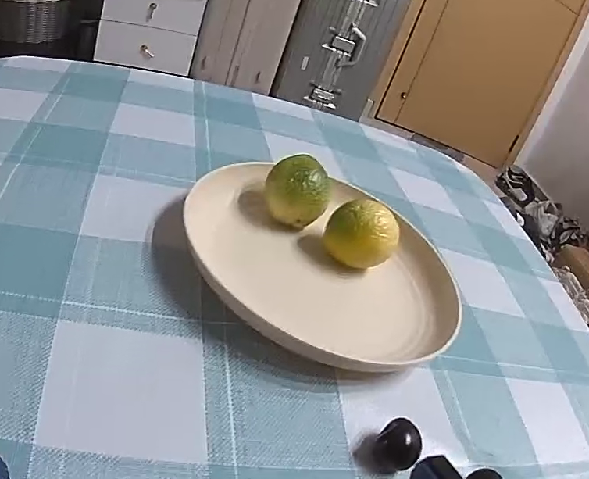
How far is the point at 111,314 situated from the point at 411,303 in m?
0.208

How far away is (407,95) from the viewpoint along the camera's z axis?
7.528ft

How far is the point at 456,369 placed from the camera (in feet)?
1.015

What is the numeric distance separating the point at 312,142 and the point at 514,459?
37.8cm

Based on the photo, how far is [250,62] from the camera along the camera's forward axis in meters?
1.619

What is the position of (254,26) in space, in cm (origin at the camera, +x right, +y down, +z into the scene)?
(-11.1, -73.6, 154.4)

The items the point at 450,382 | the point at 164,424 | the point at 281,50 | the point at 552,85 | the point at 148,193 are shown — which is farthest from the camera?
the point at 552,85

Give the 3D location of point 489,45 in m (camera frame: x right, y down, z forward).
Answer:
(1.006, -0.994, 2.154)

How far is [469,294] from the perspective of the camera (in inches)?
15.61

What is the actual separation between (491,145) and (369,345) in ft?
8.318

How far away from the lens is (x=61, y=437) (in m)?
0.173

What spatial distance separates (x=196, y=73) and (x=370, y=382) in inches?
61.51

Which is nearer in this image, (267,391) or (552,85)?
(267,391)

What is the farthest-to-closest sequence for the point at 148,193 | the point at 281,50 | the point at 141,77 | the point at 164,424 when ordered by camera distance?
the point at 281,50 → the point at 141,77 → the point at 148,193 → the point at 164,424

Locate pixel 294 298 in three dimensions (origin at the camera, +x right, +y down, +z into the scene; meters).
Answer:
(0.000, 0.036, 0.297)

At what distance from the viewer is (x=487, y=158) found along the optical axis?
8.392ft

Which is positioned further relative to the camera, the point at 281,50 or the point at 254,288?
the point at 281,50

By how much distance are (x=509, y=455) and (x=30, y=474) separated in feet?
0.897

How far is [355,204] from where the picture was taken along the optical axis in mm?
330

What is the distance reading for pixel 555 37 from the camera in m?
2.122

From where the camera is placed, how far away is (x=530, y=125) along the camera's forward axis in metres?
2.415

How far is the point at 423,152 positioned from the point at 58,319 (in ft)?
1.801
